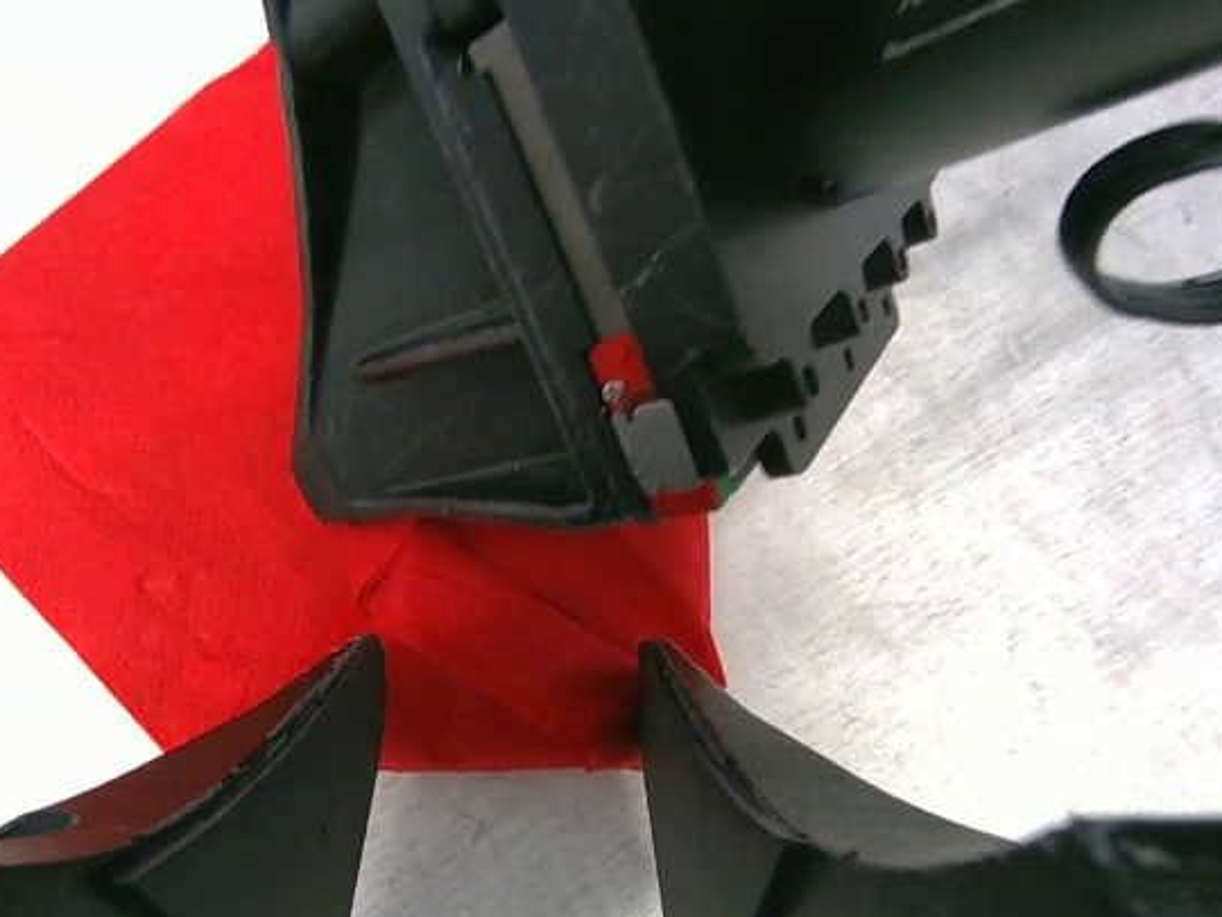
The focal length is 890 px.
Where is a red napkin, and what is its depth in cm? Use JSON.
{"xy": [87, 406], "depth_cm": 17.6}
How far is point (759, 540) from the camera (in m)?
0.187
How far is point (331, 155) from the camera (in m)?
0.111
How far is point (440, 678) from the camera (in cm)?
16.8
